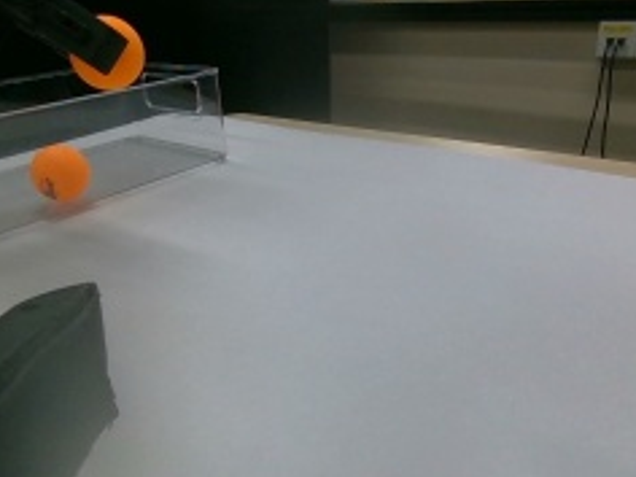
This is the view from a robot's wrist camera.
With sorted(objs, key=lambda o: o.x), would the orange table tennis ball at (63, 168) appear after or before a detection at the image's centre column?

before

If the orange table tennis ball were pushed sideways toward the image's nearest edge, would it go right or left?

left

